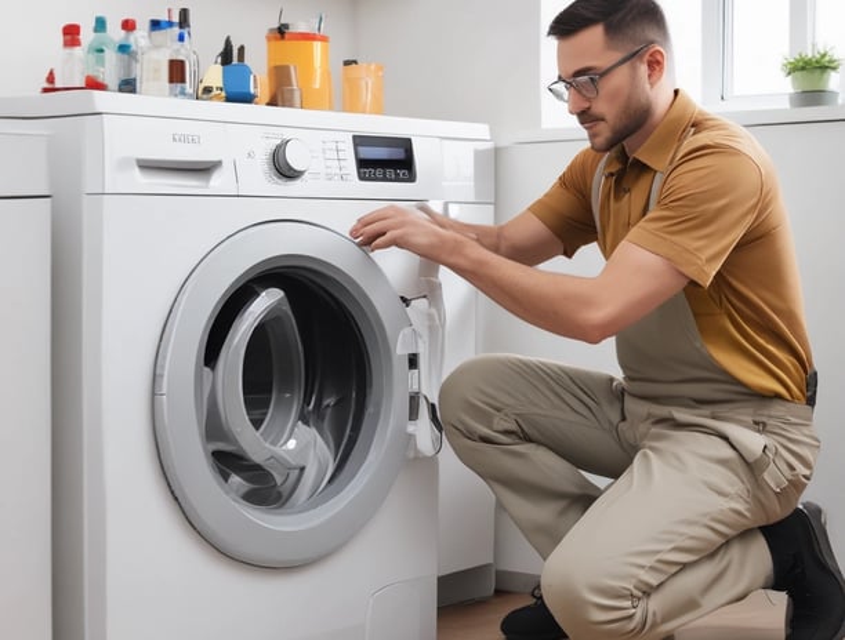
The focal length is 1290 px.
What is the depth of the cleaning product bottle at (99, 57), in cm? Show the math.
Opposite edges: (103, 16), (105, 84)
Actual size ~ 11.3 cm
Size in the image = sqrt((105 - 103)**2 + (84 - 16)**2) = 68 px
Depth = focal length * actual size / size in the image = 1290 * 11.3 / 68 = 214.4 cm
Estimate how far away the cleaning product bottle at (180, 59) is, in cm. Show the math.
Opposite edges: (181, 28), (181, 98)
Actual size ~ 11.2 cm
Size in the image = 98 - 28 = 70 px
Depth = focal length * actual size / size in the image = 1290 * 11.2 / 70 = 206.4 cm
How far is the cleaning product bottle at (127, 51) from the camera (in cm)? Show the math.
Opposite edges: (128, 17), (128, 93)
Actual size ~ 12.4 cm
Size in the image = 93 - 17 = 76 px
Depth = focal length * actual size / size in the image = 1290 * 12.4 / 76 = 210.5 cm
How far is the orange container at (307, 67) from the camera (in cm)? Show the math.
Opposite edges: (304, 30), (304, 109)
Actual size ~ 14.9 cm
Size in the image = 109 - 30 = 79 px
Depth = focal length * actual size / size in the image = 1290 * 14.9 / 79 = 243.3 cm
